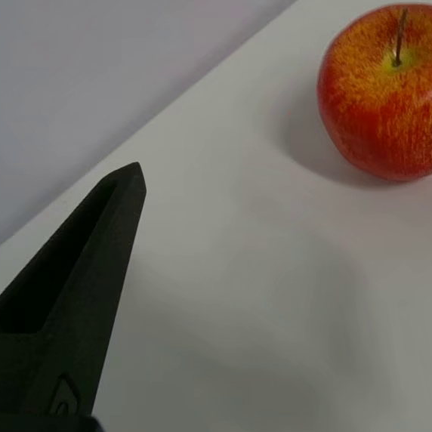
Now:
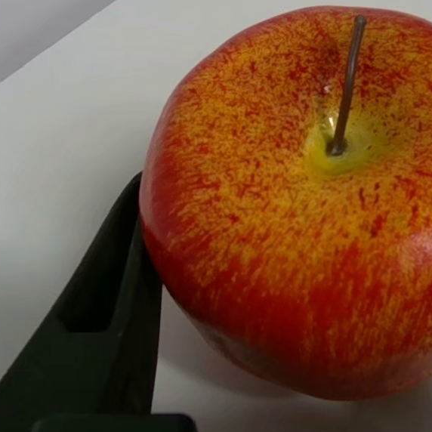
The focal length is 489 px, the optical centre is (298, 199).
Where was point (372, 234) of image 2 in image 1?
[402, 87]
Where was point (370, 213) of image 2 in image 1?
[402, 81]
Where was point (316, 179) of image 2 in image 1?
[385, 72]
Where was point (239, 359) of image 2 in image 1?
[353, 140]
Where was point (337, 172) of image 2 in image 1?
[395, 70]
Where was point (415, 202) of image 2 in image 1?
[419, 76]
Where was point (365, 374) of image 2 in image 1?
[399, 142]
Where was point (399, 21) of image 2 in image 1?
[425, 9]
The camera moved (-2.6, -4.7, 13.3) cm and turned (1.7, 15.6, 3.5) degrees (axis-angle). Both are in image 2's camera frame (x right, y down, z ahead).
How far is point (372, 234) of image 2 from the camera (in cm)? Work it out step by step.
In image 1: (402, 87)
Lens distortion: small
Corrected for the turn = (402, 87) rotated by (-1.7, -15.6, -3.5) degrees = (261, 102)
Disparity in y = 102 - 234 = -132 px
Pixels from centre = 102 - 199 = -97 px
Depth = (focal length × move down - pixels from centre × move ahead) / disparity = (489 × (-4.7) - (-97) × 13.3) / (-132) = (-2298.3 - (-1290.1)) / (-132) = -1008.2 / (-132) = 7.6 cm
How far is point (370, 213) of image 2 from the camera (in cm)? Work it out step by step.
In image 1: (402, 81)
Lens distortion: small
Corrected for the turn = (402, 81) rotated by (-1.7, -15.6, -3.5) degrees = (260, 96)
Disparity in y = 96 - 213 = -117 px
Pixels from centre = 96 - 199 = -103 px
Depth = (focal length × move down - pixels from centre × move ahead) / disparity = (489 × (-4.7) - (-103) × 13.3) / (-117) = (-2298.3 - (-1369.9)) / (-117) = -928.4 / (-117) = 7.9 cm
